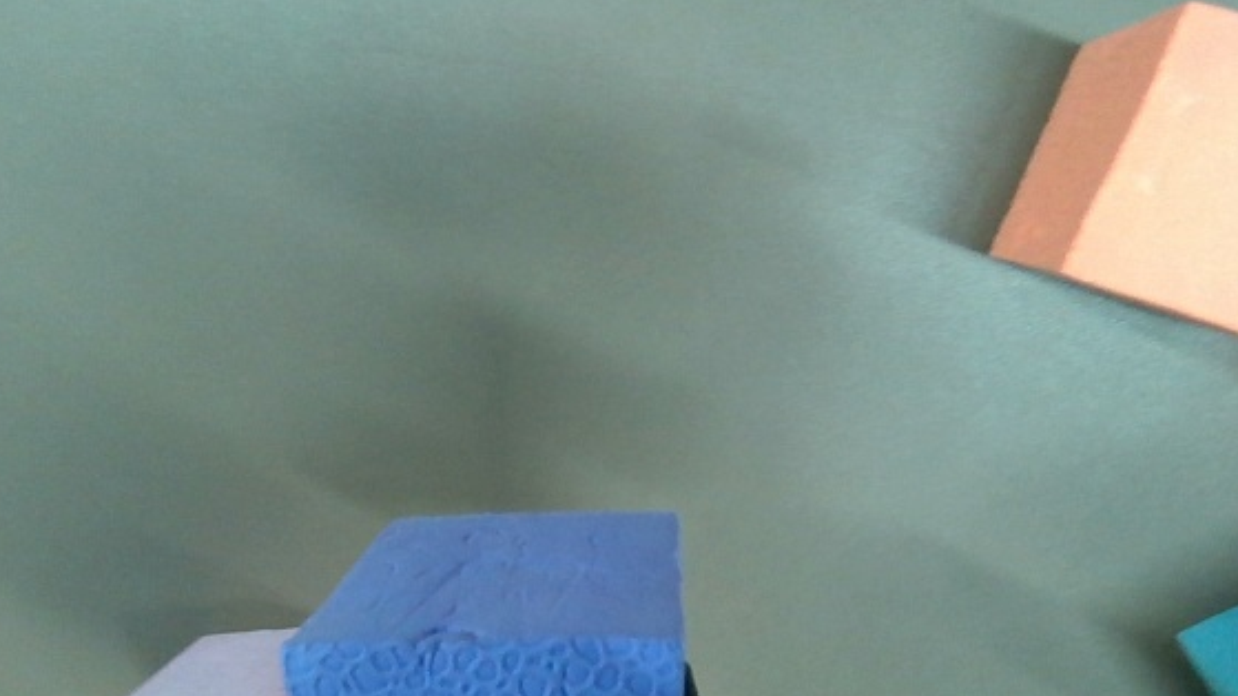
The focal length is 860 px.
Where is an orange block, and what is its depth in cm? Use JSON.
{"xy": [1146, 202], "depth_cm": 18.4}
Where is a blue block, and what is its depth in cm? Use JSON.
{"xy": [486, 674], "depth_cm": 12.3}
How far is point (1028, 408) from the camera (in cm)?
25.3
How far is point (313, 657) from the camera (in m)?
0.124
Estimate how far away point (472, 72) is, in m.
0.265
